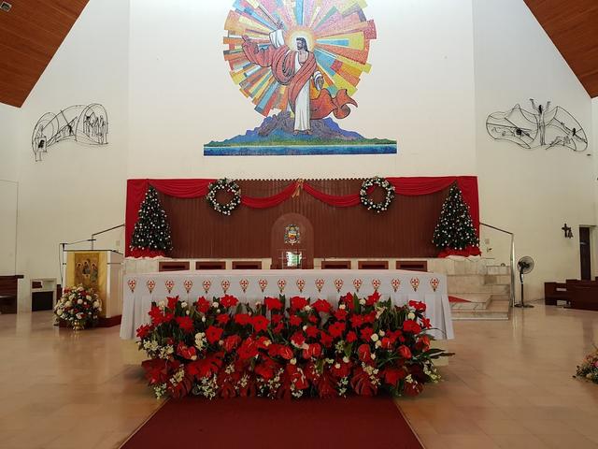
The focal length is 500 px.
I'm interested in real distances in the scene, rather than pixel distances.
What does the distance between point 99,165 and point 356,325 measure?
11209mm

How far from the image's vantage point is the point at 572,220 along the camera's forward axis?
44.2 ft

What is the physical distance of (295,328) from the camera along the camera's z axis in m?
4.45

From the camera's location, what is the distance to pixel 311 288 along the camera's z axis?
491 centimetres

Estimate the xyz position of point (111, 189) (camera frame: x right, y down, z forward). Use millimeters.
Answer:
(-5024, -940, 13516)

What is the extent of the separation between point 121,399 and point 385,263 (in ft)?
30.5

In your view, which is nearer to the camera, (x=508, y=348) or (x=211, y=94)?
(x=508, y=348)

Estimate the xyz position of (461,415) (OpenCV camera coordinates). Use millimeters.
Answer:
(1239, 1460, 3852)

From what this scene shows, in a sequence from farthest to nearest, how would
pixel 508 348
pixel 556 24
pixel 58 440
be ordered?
1. pixel 556 24
2. pixel 508 348
3. pixel 58 440

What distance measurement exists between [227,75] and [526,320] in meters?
9.41

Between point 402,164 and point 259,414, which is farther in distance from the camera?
point 402,164

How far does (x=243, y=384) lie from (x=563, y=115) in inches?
500

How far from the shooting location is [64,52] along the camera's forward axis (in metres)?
13.7

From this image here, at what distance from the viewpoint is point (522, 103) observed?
1341cm

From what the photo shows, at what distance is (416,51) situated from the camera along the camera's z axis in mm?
13305

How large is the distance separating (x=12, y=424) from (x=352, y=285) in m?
3.02

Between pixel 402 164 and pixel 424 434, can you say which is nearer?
pixel 424 434

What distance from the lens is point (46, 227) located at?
44.4 feet

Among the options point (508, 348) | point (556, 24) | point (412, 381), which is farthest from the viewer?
point (556, 24)

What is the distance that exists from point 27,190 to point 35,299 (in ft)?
10.5

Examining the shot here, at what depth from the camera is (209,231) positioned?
43.6 feet

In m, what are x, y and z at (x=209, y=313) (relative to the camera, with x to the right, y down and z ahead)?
(-0.81, 0.81, 4.58)

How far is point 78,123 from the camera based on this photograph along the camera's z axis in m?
13.7
